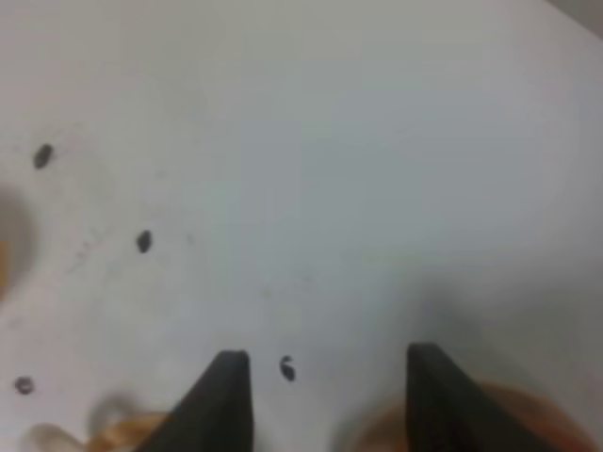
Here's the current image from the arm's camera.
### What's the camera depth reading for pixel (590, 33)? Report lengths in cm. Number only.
26.1

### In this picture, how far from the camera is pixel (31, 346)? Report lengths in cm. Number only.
22.8

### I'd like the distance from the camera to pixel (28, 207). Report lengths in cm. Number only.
24.3

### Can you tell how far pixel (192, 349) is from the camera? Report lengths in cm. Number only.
22.5

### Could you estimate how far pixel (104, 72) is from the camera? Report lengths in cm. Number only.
25.7

